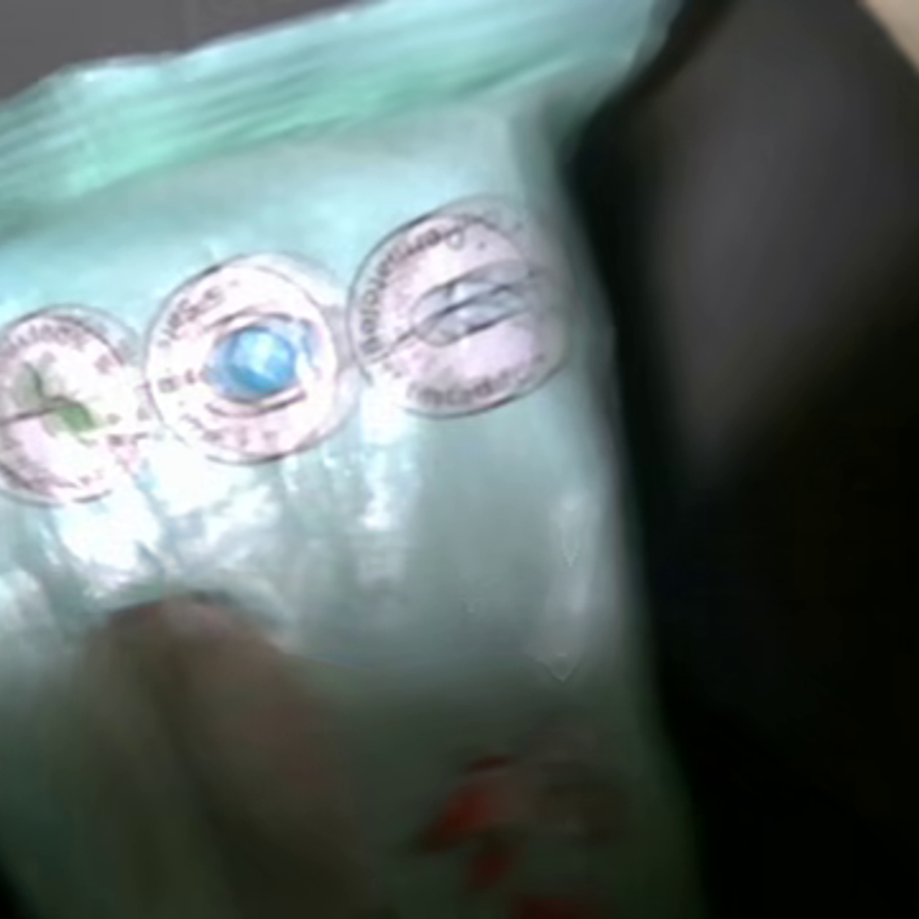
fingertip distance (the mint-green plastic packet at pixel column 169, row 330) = 55 millimeters.
